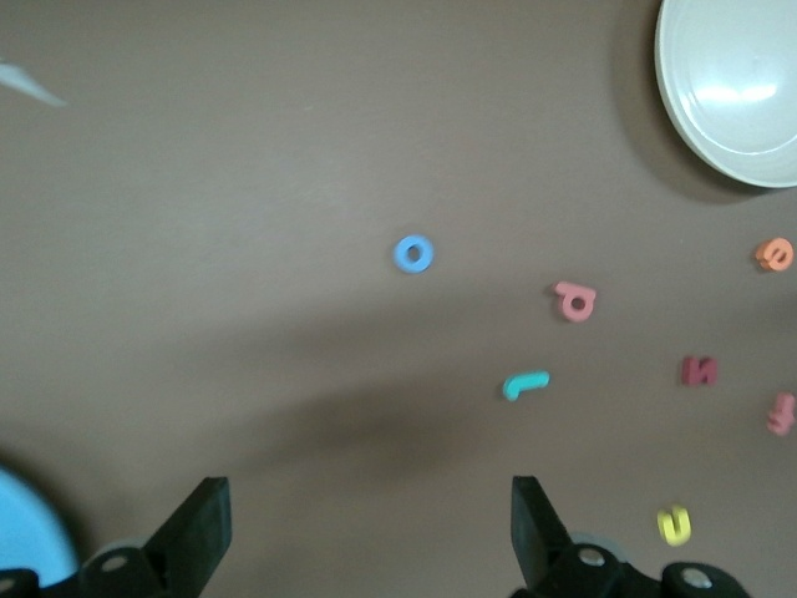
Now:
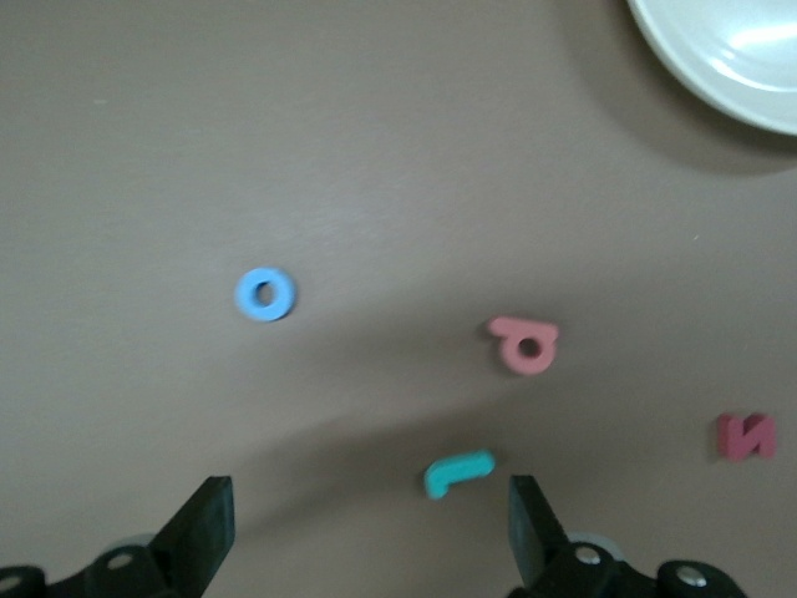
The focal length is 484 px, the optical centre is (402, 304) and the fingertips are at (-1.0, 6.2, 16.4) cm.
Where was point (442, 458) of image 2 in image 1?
[516, 373]
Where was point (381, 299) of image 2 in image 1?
[488, 264]
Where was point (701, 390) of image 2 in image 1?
[676, 339]
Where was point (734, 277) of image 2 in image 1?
[701, 269]
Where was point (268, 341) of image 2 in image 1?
[412, 287]
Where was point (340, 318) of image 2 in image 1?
[461, 274]
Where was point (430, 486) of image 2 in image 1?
[507, 391]
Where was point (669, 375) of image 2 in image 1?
[658, 328]
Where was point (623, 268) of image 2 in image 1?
[637, 256]
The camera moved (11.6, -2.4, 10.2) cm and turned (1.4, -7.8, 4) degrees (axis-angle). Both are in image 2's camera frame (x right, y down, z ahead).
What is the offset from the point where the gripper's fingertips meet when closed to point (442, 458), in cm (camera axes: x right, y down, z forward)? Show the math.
In image 1: (516, 373)
Lens distortion: small
With the camera's turn undone = (516, 373) rotated by (-1.4, 7.8, -4) degrees = (594, 378)
Shift in x = 594 - 442 = 152 px
Pixels from centre = 594 - 402 = 192 px
Depth = (focal length × move right - pixels from centre × move ahead) / shift = (484 × 11.6 - 192 × 10.2) / 152 = (5614.4 - 1958.4) / 152 = 3656 / 152 = 24.1 cm
Right of the camera = (x - centre x) × depth / focal length = (442 - 402) × 24.1 / 484 = 2.0 cm
Down from the camera = (y - centre y) × depth / focal length = (458 - 304) × 24.1 / 484 = 7.7 cm
Offset = (right, down, depth) - fingertips = (2.0, 7.7, 24.1) - (-1.0, 6.2, 16.4) = (3.0, 1.5, 7.7) cm
Would the fingertips close on that exact spot? no
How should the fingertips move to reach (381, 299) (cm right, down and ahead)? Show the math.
In image 1: (488, 264)
Lens distortion: small
With the camera's turn undone = (488, 264) rotated by (-1.4, 7.8, -4) degrees = (555, 266)
Shift in x = 555 - 381 = 174 px
Pixels from centre = 555 - 402 = 153 px
Depth = (focal length × move right - pixels from centre × move ahead) / shift = (484 × 11.6 - 153 × 10.2) / 174 = (5614.4 - 1560.6) / 174 = 4053.8 / 174 = 23.3 cm
Right of the camera = (x - centre x) × depth / focal length = (381 - 402) × 23.3 / 484 = -1.0 cm
Down from the camera = (y - centre y) × depth / focal length = (299 - 304) × 23.3 / 484 = -0.2 cm
Offset = (right, down, depth) - fingertips = (-1.0, -0.2, 23.3) - (-1.0, 6.2, 16.4) = (0.0, -6.4, 6.9) cm
Would the fingertips close on that exact spot? no
